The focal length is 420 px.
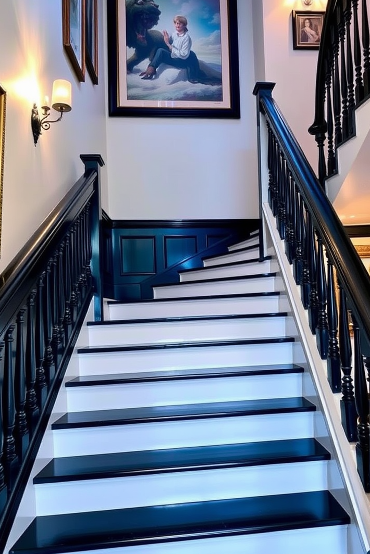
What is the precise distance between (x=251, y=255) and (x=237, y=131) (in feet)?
5.70

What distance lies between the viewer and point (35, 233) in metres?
1.77

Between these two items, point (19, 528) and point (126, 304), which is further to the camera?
point (126, 304)

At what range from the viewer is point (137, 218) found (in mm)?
4209

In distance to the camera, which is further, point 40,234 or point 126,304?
point 126,304

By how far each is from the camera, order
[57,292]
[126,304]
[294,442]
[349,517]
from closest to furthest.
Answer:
[349,517] → [294,442] → [57,292] → [126,304]

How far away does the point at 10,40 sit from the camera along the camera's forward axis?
1803 millimetres

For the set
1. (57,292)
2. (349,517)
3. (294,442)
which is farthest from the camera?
(57,292)

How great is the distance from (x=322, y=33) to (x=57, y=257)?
7.22 feet

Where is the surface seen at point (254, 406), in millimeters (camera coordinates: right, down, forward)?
(301, 565, 1793)

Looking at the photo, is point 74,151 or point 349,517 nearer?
point 349,517

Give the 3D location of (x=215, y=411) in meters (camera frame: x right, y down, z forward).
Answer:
(0.13, 0.57, 1.74)

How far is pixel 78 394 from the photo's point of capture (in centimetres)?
191

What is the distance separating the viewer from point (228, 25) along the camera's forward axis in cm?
442

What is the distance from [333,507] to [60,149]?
2264 mm

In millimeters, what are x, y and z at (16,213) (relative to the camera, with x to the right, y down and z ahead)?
(-693, -258, 1803)

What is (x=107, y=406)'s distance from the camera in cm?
191

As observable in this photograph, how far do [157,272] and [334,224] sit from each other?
8.68ft

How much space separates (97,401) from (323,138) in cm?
223

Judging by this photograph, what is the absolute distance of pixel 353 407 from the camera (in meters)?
1.39

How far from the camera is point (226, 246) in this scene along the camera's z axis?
13.9 ft

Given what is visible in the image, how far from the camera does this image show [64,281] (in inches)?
84.2

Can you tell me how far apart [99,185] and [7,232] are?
3.93 feet
